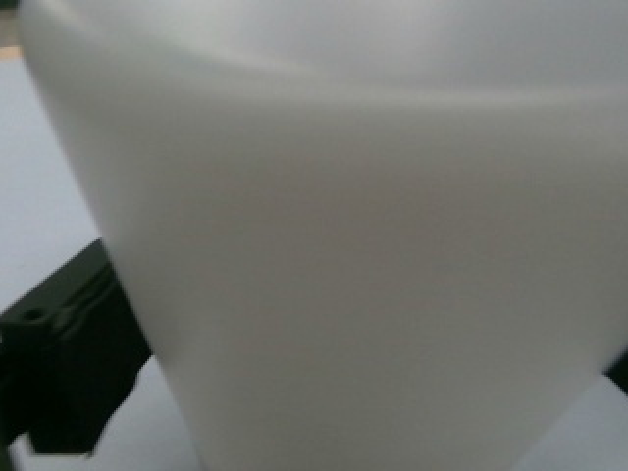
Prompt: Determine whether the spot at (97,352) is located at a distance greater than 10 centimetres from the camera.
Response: no

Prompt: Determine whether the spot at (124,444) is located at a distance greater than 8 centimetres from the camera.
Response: yes

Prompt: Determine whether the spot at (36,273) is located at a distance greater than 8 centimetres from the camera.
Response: yes

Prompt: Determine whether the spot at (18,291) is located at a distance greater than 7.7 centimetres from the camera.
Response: yes

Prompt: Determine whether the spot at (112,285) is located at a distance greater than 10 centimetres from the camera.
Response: no

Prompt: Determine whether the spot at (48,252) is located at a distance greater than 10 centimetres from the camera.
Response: yes

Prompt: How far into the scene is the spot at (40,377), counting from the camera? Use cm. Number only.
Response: 6.7

